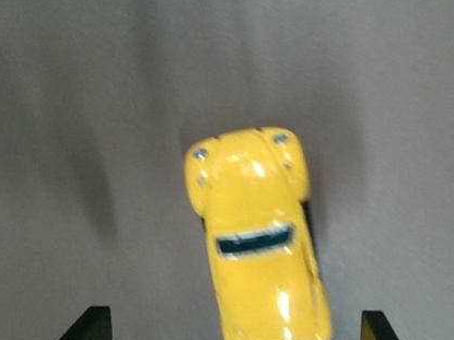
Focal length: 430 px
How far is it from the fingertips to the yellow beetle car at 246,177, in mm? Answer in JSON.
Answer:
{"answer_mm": 62}
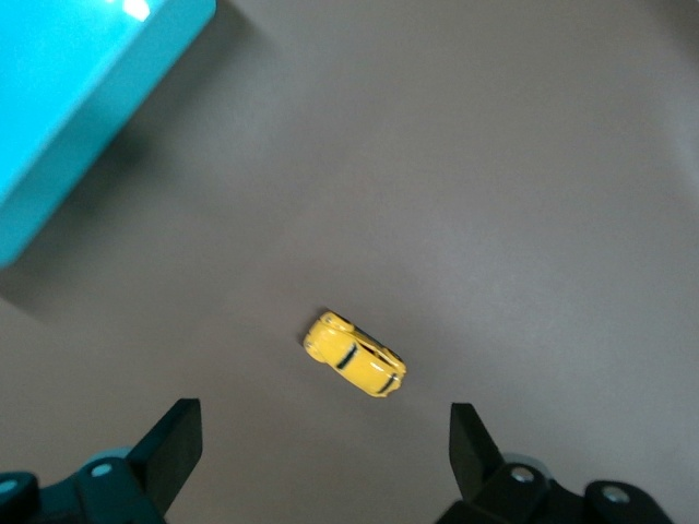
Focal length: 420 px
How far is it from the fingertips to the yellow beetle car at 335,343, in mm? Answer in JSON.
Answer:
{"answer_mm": 237}
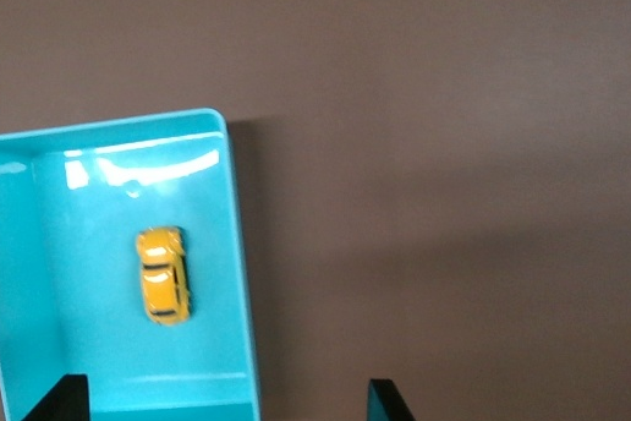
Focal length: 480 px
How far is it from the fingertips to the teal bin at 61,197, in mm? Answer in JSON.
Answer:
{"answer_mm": 420}
